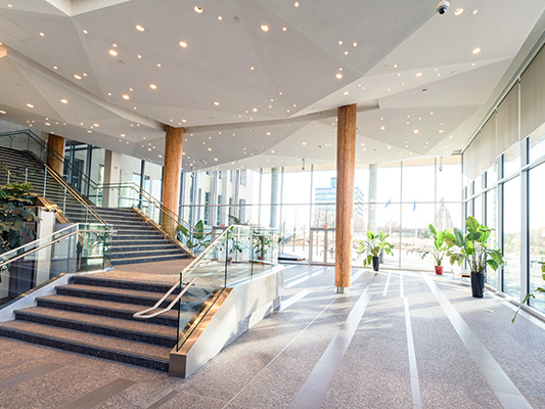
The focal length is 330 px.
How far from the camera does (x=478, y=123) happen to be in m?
11.1

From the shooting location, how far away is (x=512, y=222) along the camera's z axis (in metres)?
8.61

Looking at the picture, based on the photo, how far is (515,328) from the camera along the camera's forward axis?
5781mm

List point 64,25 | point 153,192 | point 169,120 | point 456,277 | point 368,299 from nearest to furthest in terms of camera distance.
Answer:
point 64,25
point 368,299
point 169,120
point 456,277
point 153,192

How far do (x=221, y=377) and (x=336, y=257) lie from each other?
543 centimetres

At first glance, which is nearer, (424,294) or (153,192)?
(424,294)

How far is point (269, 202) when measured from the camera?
18187 millimetres

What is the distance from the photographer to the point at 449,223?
49.0 ft

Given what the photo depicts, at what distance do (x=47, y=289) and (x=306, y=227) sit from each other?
42.2 ft

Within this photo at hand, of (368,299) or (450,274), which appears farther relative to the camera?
(450,274)

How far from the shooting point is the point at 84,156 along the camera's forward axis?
17606 mm

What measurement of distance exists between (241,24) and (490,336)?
651 cm

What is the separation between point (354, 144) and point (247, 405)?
278 inches

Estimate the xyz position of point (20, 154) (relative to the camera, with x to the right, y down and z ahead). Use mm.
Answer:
(-10961, -2159, 14100)

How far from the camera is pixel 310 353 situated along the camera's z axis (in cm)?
428

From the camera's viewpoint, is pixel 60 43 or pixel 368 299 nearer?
pixel 60 43

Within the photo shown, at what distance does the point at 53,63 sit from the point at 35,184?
455 centimetres

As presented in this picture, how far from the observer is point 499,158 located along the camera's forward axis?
951cm

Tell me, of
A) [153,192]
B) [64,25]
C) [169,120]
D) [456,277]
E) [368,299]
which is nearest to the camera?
[64,25]

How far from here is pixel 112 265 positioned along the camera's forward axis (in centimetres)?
772

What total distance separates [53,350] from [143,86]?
6.20 meters

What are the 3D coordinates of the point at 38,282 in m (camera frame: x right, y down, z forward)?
(-4.00, 1.34, 5.53)

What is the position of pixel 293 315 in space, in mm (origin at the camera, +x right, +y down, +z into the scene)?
(409, 2121, 6226)
